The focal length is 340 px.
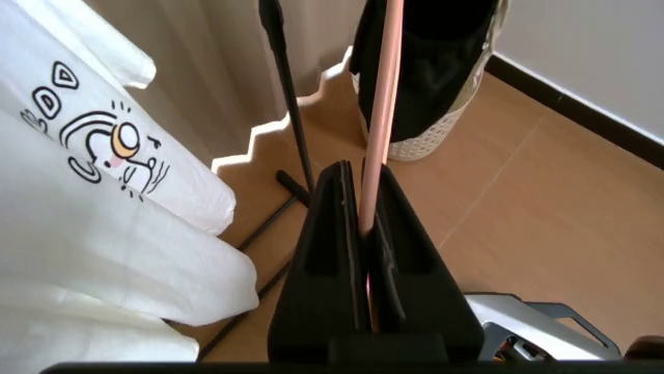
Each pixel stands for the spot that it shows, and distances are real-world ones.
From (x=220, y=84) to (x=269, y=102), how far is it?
254 mm

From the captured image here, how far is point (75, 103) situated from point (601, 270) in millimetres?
1397

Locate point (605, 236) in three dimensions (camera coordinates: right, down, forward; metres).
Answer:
(0.925, 0.169, 1.115)

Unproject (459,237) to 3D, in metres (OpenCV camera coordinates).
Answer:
(0.444, 0.174, 1.144)

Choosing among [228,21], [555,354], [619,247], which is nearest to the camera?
[555,354]

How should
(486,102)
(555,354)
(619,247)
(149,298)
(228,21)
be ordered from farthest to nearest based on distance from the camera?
(486,102) → (619,247) → (228,21) → (555,354) → (149,298)

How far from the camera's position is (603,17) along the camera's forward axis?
1033 millimetres

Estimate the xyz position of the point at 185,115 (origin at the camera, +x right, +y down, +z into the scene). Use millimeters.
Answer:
(-426, -209, 1016)

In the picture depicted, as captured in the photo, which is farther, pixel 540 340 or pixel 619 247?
pixel 619 247

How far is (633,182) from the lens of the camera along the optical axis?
119.0 centimetres

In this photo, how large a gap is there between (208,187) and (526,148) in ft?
3.81

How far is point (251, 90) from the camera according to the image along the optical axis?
1143mm

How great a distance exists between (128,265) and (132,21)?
1.934 feet

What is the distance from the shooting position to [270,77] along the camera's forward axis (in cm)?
113.5

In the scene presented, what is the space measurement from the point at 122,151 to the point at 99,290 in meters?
0.21

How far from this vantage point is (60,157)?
1.053 ft

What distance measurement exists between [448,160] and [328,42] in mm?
635

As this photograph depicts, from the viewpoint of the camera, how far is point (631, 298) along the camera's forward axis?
1.03 meters

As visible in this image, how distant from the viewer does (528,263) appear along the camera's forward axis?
3.584ft

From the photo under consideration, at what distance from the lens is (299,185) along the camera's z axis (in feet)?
4.03

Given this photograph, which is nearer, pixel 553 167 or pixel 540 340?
pixel 540 340

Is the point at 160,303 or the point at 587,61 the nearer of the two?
the point at 160,303

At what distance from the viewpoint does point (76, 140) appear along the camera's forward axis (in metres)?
0.40
